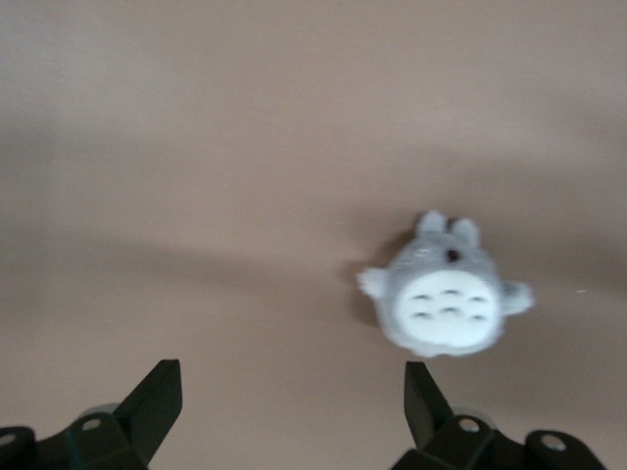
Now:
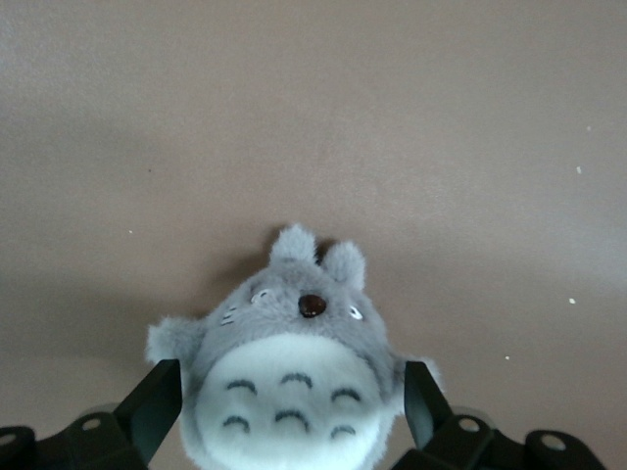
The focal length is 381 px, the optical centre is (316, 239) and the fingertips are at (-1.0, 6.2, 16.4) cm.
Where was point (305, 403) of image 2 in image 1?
[456, 304]
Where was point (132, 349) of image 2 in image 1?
[349, 285]
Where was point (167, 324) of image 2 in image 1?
[367, 271]
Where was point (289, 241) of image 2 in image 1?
[429, 221]
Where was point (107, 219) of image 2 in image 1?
[324, 217]
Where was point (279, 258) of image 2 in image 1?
[425, 231]
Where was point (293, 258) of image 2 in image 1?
[434, 231]
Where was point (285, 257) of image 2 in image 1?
[428, 230]
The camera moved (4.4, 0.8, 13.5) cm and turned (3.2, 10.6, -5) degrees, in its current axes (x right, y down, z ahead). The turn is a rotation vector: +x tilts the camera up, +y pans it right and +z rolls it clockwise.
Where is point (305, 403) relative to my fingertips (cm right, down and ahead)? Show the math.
In image 1: (456, 304)
Lens distortion: small
Without the rotation = (456, 304) rotated by (-3.2, -10.6, 5) degrees = (375, 331)
Shift in y = 331 - 403 = -72 px
Pixels from centre = 331 - 239 = 92 px
Depth = (focal length × move down - pixels from centre × move ahead) / shift = (381 × 0.8 - 92 × 13.5) / (-72) = (304.8 - 1242) / (-72) = -937.2 / (-72) = 13.0 cm
Right of the camera = (x - centre x) × depth / focal length = (305 - 316) × 13.0 / 381 = -0.4 cm
Down from the camera = (y - centre y) × depth / focal length = (403 - 239) × 13.0 / 381 = 5.6 cm
From the fingertips = (right, down, depth) - fingertips = (-0.4, 5.6, 13.0) - (-1.0, 6.2, 16.4) = (0.6, -0.6, -3.4) cm
Between the fingers? maybe
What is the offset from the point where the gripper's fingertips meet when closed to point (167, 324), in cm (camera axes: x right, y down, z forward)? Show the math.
In image 1: (367, 271)
Lens distortion: small
Without the rotation = (367, 271) rotated by (-3.2, -10.6, 5) degrees = (292, 294)
Shift in x = 292 - 167 = 125 px
Pixels from centre = 292 - 316 = -24 px
Depth = (focal length × move right - pixels from centre × move ahead) / shift = (381 × 4.4 - (-24) × 13.5) / 125 = (1676.4 - (-324)) / 125 = 2000.4 / 125 = 16.0 cm
Right of the camera = (x - centre x) × depth / focal length = (167 - 316) × 16.0 / 381 = -6.3 cm
Down from the camera = (y - centre y) × depth / focal length = (324 - 239) × 16.0 / 381 = 3.6 cm
From the fingertips = (right, down, depth) - fingertips = (-6.3, 3.6, 16.0) - (-1.0, 6.2, 16.4) = (-5.3, -2.6, -0.4) cm
Between the fingers? no
